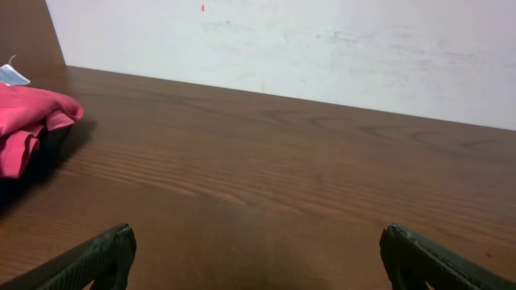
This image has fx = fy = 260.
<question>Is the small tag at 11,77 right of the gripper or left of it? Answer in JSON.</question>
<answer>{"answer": "left"}</answer>
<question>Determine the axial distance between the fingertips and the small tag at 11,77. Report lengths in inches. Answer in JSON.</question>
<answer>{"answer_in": 11.0}</answer>
